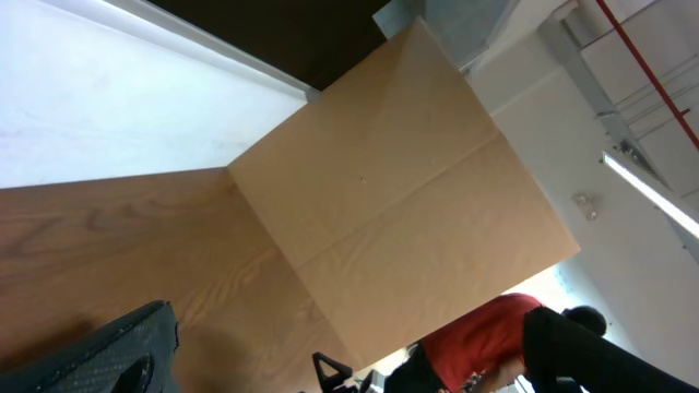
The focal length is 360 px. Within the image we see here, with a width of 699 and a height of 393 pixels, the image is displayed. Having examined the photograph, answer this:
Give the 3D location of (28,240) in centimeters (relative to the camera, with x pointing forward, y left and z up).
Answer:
(54.7, 50.2, -6.8)

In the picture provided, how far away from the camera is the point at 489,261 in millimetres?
1067

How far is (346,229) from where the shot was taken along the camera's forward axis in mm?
1140

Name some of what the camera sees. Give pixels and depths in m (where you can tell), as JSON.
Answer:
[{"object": "red shirt", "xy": [481, 345]}, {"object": "tan cardboard sheet", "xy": [393, 185], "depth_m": 1.090}]

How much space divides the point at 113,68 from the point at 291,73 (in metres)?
0.456

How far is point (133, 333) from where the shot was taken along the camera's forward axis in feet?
0.252

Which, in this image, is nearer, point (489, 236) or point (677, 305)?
point (489, 236)

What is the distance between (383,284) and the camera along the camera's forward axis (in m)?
1.141

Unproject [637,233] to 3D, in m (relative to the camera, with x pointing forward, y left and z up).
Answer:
(3.204, -2.606, -0.329)

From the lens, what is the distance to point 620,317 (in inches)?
130.85

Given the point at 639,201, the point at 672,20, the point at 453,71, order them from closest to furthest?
the point at 453,71 → the point at 672,20 → the point at 639,201

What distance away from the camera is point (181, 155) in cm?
88.5

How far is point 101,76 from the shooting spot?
47.3 cm

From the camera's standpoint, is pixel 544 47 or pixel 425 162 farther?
pixel 544 47

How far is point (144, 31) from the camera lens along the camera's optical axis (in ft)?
1.517

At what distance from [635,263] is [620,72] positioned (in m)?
1.734

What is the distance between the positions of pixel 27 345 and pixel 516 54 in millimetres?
3694

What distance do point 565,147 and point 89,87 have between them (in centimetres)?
363.2
